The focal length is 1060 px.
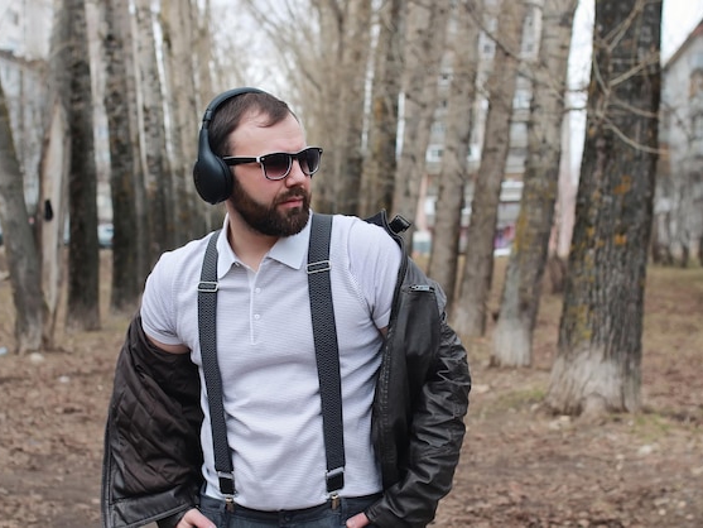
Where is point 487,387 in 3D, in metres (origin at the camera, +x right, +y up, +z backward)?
(1.55, -1.40, -12.07)

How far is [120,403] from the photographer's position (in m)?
3.01

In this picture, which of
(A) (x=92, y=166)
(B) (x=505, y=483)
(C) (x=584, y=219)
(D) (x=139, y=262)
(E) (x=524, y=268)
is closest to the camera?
(B) (x=505, y=483)

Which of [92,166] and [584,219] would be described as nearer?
[584,219]

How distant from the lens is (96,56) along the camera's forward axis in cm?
2212

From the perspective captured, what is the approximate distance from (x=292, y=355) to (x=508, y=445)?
6.37 metres

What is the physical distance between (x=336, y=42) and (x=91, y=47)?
5862 millimetres

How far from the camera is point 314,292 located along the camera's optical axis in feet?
9.24

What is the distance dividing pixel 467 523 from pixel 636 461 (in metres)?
1.73

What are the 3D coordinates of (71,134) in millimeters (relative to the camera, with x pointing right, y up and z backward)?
(-4552, 2102, -17163)

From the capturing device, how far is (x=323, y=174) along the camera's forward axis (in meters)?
27.6

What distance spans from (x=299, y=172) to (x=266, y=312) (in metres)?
0.39

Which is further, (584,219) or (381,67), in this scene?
(381,67)

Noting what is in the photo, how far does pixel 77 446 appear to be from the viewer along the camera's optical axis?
8.71 m

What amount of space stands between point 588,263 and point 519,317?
4.77m

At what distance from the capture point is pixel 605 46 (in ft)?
28.8

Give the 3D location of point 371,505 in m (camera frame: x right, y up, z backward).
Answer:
(0.05, -0.64, -2.81)

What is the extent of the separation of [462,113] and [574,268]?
876cm

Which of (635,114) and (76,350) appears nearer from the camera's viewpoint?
(635,114)

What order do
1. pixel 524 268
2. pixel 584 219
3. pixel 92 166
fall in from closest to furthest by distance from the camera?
pixel 584 219 < pixel 524 268 < pixel 92 166

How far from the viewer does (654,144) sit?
28.8ft

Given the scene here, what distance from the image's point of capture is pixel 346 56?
73.1 ft

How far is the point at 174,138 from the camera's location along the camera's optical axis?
2447 cm
